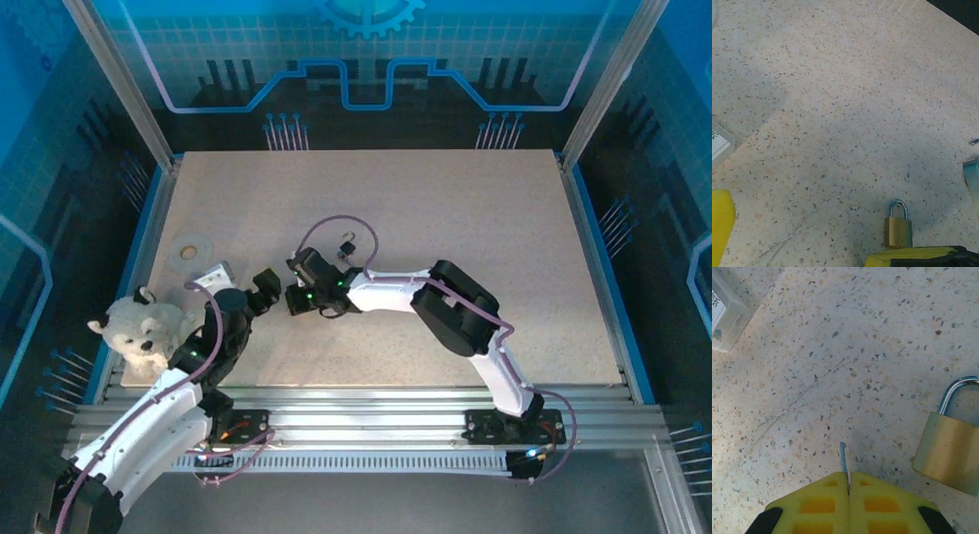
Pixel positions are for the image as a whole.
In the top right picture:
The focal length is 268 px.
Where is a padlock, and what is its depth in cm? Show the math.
Location: (898, 228)
Edges: (884, 224), (911, 224)
Span in the image = 911 - 884 = 27 px
True span ≈ 2.5 cm
Depth = focal length × true span / span in the image = 268 × 2.5 / 27 = 24.8 cm
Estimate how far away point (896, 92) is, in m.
0.35
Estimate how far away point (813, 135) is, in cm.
25.6
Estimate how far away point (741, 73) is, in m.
0.26
